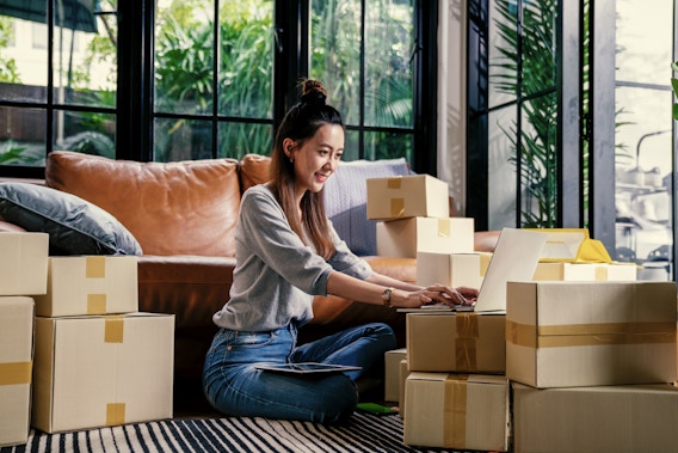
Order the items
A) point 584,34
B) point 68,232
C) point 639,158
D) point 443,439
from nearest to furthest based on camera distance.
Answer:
point 443,439
point 68,232
point 584,34
point 639,158

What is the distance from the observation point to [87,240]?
2271mm

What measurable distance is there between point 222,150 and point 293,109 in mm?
1542

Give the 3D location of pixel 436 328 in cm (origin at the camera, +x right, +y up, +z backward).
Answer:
(24, -25, -195)

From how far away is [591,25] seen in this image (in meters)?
3.06

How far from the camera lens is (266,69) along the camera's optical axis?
3.88m

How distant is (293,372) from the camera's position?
209cm

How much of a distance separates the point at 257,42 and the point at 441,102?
968mm

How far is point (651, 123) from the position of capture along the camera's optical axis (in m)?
3.68

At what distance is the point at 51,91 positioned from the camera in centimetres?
355

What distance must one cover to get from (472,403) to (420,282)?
78 centimetres

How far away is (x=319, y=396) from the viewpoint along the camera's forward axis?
2093mm

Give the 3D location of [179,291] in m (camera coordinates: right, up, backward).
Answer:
(-0.49, -0.20, -2.49)

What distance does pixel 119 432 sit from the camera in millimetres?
2026

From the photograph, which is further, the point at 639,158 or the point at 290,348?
the point at 639,158

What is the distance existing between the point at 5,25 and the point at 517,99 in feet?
7.42

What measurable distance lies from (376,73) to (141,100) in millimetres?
1156

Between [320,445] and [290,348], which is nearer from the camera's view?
[320,445]

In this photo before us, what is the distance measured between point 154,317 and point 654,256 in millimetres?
2467

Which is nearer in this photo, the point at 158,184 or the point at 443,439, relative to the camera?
the point at 443,439

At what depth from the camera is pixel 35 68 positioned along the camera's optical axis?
3535mm

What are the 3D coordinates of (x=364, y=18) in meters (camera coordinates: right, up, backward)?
(0.13, 1.03, -3.99)

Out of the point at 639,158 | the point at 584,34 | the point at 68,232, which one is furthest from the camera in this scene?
the point at 639,158
